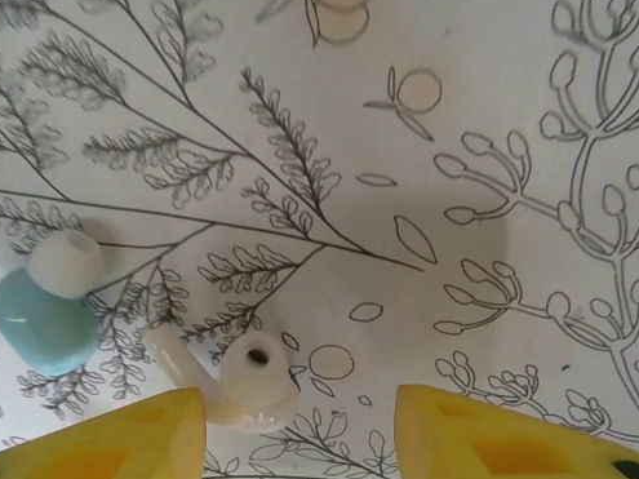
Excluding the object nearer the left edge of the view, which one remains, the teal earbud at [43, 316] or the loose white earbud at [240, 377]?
the loose white earbud
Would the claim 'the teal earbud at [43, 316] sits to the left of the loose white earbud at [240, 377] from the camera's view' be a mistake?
no
